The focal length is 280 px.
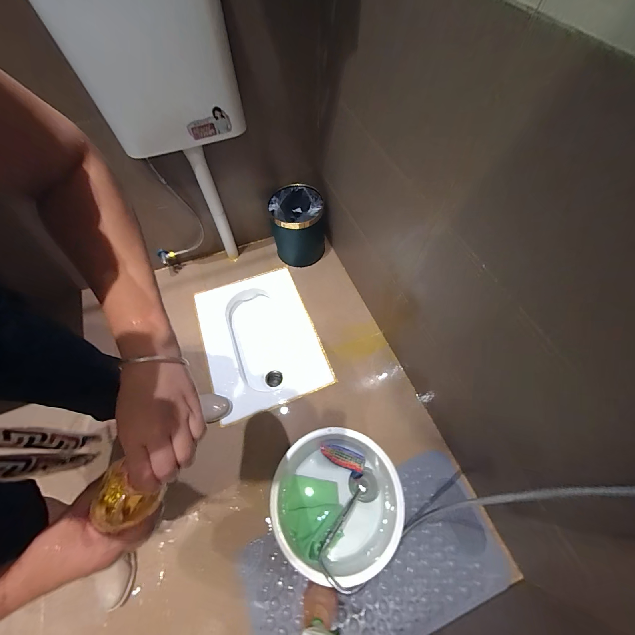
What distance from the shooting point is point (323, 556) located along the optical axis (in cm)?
71.9

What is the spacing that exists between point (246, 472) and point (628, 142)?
3.606ft

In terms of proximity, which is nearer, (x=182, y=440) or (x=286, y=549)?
(x=182, y=440)

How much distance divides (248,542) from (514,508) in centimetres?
72.0

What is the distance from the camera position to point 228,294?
122.4cm

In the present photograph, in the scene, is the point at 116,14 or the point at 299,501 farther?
the point at 299,501

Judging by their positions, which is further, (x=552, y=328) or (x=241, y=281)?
(x=241, y=281)

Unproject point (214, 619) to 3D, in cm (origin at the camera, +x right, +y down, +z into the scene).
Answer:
(-27.3, 80.5, 75.3)

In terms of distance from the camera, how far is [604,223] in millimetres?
457

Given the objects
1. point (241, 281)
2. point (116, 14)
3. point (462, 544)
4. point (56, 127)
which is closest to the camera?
point (56, 127)

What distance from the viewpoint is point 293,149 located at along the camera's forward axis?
1126mm

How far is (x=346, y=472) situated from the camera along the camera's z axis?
87.8cm

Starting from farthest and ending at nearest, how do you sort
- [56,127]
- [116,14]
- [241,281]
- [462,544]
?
1. [241,281]
2. [462,544]
3. [116,14]
4. [56,127]

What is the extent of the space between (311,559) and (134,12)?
1311mm

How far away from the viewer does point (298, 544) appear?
738mm

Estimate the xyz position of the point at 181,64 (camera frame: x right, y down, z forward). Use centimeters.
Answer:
(-32.4, -60.3, 67.5)

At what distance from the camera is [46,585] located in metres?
0.274

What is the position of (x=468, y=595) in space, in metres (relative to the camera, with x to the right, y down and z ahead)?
(0.408, 0.749, 0.762)

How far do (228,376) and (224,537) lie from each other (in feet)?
1.596

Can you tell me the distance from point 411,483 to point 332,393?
0.372m

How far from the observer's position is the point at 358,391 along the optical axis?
1.028 meters

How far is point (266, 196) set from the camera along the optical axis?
123.9 cm

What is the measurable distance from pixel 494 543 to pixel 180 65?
1499 mm
